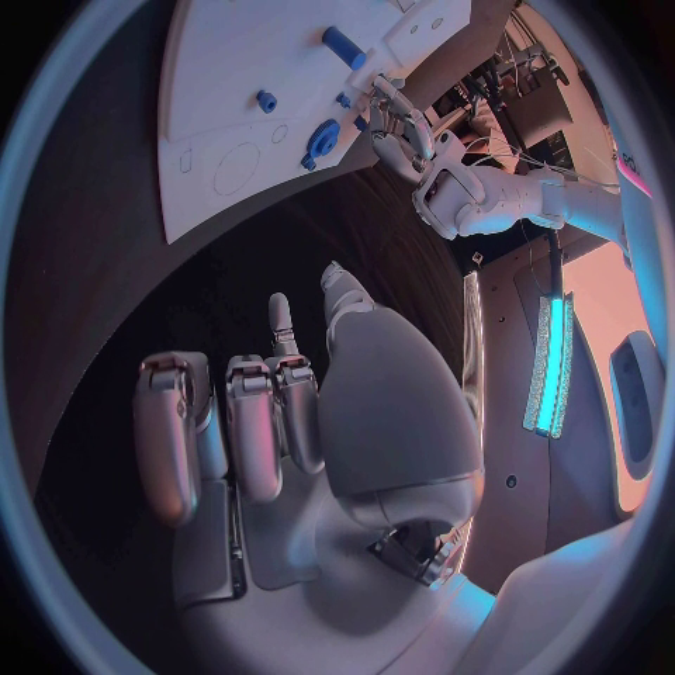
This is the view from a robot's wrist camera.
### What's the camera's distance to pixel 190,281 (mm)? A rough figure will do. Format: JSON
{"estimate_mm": 239}

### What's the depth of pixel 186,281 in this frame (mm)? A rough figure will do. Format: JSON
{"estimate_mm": 234}

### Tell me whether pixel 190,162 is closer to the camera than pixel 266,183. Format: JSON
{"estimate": true}

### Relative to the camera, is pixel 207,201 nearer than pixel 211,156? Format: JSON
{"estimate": false}

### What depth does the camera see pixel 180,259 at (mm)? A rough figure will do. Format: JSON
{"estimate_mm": 218}

